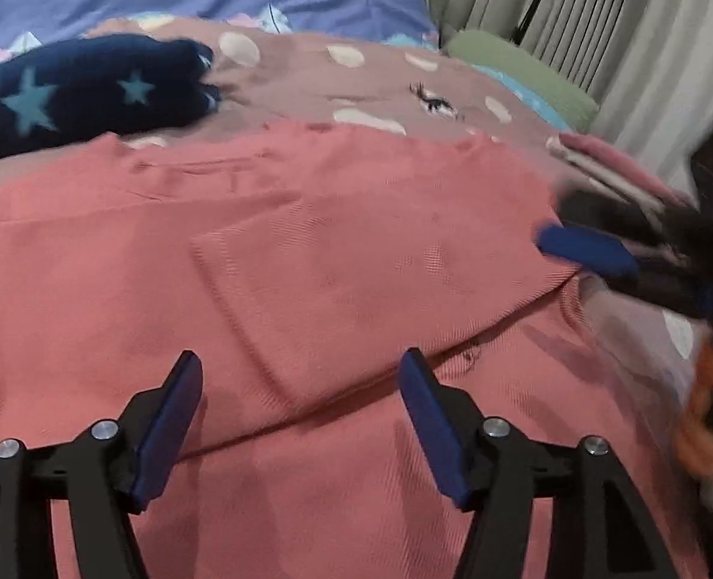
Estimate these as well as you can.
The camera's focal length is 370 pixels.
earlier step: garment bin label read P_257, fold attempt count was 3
- Report the point-to-point distance between the coral-pink ribbed knit garment at x=200, y=292 and the green cushion at x=518, y=65.
- Roughly 115.6 centimetres.
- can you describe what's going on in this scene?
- a pink ribbed garment is laid out and partly folded on a bed with a spotted cover. a black gripper with blue pads is over it, and another similar gripper is coming in from the right. there's dark star-print fabric and a green cushion behind, with curtains in the back.
- What is the distance between the camera and the coral-pink ribbed knit garment at x=200, y=292?
- Roughly 14.6 centimetres.
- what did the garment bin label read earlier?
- the garment bin label read P_257.
- Estimate the camera's range to the point at x=399, y=7.
- Roughly 86.4 centimetres.
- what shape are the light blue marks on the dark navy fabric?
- stars
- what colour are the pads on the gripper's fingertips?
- blue
